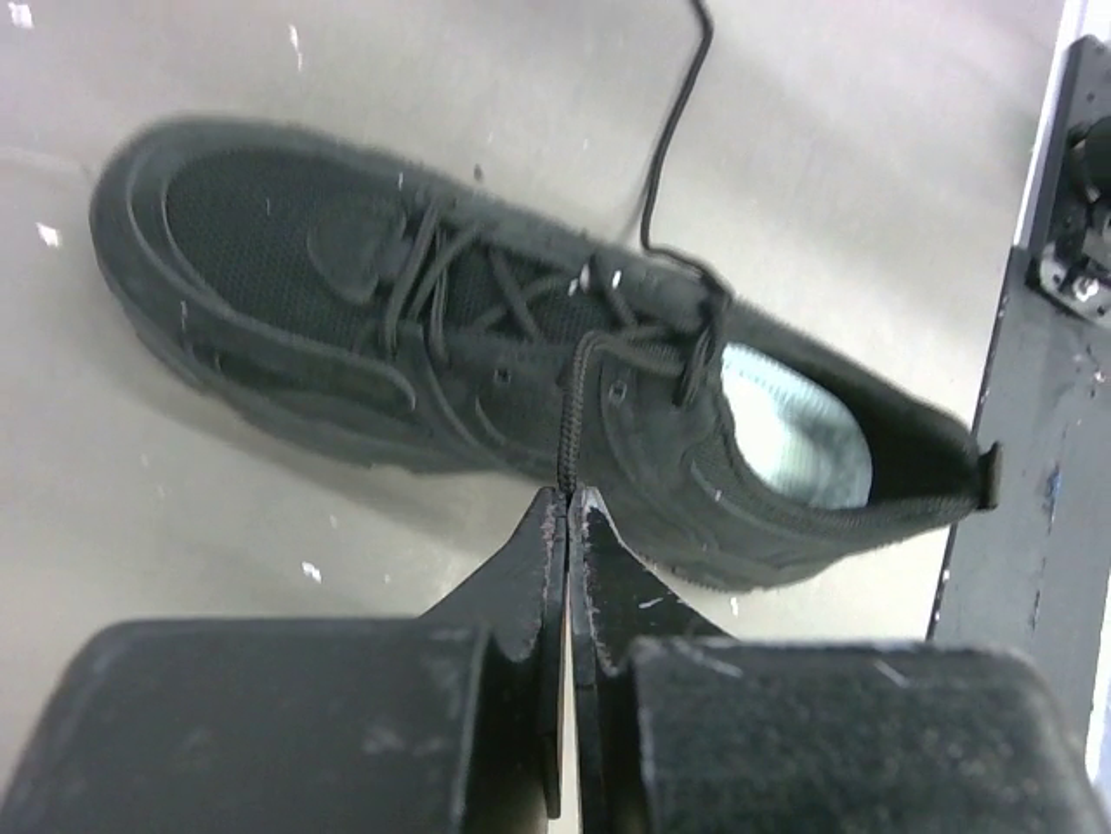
Query: I need the width of the shoe.
Result: 7.2 cm.
Query: How big is the shoe along its longest side?
Result: 25.3 cm.
Query: Give me the range from the camera to the shoe.
Result: 17.6 cm.
